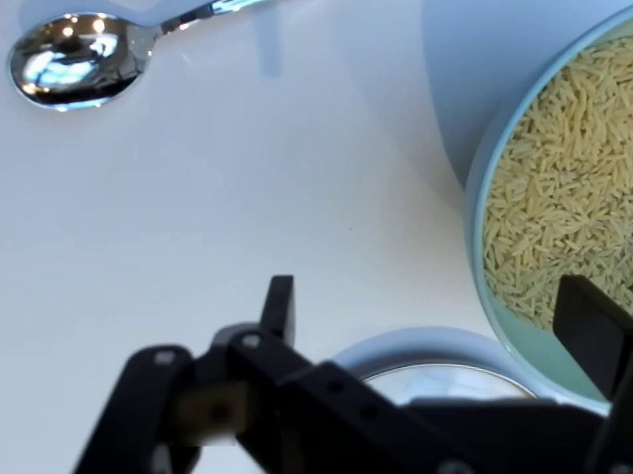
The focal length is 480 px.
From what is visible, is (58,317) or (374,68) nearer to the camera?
(374,68)

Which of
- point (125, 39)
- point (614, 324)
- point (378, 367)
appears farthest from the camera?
point (378, 367)

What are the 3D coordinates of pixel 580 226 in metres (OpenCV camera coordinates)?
(0.121, -0.005, 0.218)

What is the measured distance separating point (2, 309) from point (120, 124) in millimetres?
110

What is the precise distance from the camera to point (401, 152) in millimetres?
229

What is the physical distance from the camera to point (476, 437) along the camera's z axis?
85 mm

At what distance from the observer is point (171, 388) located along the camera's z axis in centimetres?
9.8

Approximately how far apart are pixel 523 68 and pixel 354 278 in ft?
0.419

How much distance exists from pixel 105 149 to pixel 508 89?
7.38 inches

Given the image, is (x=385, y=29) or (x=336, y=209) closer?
(x=385, y=29)

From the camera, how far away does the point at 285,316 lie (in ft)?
0.422

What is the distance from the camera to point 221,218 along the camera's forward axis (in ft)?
0.769

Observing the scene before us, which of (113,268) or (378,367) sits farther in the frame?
(378,367)

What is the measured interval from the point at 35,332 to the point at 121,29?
15.2cm

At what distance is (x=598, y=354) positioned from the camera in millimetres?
131

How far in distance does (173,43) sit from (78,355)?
0.527ft

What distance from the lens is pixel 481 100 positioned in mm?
224

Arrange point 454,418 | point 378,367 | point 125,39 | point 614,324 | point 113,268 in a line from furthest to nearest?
1. point 378,367
2. point 113,268
3. point 125,39
4. point 614,324
5. point 454,418

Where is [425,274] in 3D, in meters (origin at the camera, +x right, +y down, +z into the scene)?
(0.056, 0.019, 0.247)

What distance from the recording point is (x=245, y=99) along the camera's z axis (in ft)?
0.720

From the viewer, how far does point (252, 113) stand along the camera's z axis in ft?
0.726

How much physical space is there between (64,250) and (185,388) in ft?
0.537

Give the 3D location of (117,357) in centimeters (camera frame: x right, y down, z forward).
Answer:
(-10.2, 6.2, 25.1)
